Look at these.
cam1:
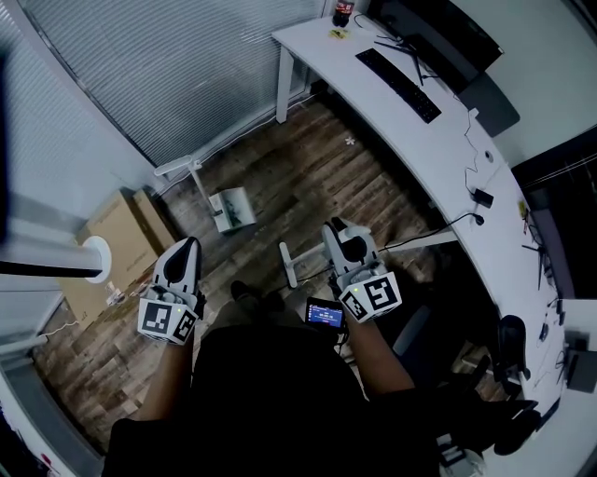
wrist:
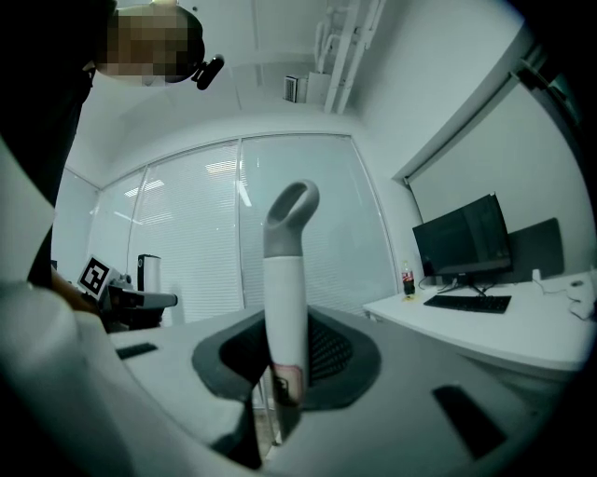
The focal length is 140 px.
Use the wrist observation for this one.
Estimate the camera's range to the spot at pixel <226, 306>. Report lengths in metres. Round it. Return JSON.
{"answer_m": 0.84}
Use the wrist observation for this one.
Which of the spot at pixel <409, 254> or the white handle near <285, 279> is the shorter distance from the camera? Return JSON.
{"answer": "white handle near <285, 279>"}
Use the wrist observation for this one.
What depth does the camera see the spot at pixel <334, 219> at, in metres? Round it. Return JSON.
{"answer_m": 1.03}
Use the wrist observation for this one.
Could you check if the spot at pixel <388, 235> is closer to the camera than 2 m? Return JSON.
{"answer": true}
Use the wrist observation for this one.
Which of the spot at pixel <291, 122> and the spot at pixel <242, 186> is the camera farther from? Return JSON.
{"answer": "spot at pixel <291, 122>"}
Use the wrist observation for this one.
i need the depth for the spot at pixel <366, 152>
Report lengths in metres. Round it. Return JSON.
{"answer_m": 1.20}
